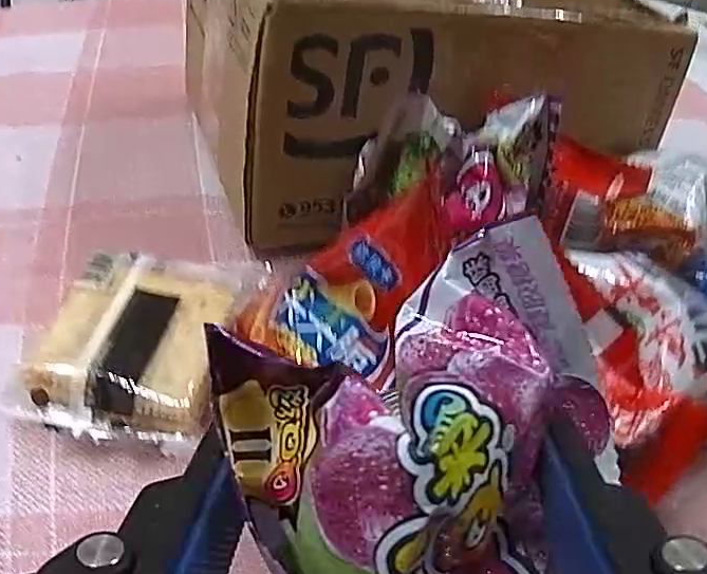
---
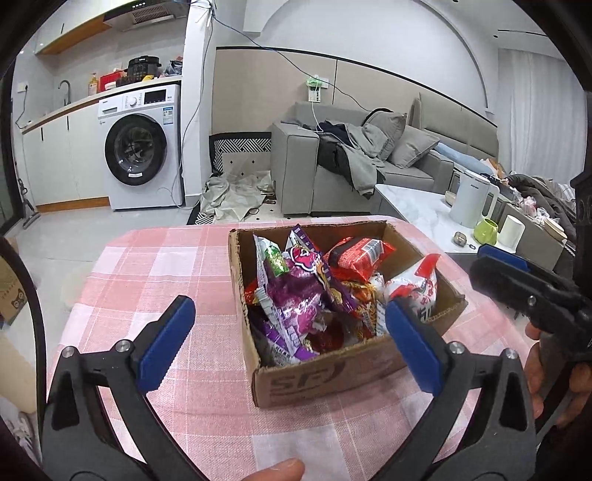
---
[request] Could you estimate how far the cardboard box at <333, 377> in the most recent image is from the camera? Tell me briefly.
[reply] 18.8 cm, roughly.
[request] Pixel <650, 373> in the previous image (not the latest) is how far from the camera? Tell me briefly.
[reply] About 22.2 cm.
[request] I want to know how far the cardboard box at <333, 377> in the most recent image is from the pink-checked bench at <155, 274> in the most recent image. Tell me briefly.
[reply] My estimate is 38.9 cm.
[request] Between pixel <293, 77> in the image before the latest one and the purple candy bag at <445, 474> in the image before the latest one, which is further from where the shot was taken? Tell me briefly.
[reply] Pixel <293, 77> in the image before the latest one is further.
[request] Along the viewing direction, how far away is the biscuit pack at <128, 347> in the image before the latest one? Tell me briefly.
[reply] That's 26.0 cm.
